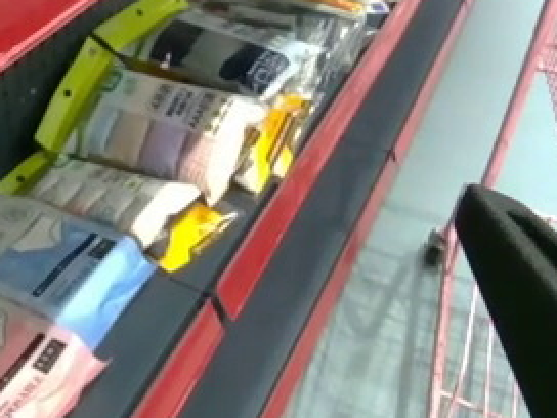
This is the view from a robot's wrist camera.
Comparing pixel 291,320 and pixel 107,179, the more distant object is pixel 291,320.
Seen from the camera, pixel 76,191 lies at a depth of 66.8 cm.
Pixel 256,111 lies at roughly 74.0 cm from the camera.
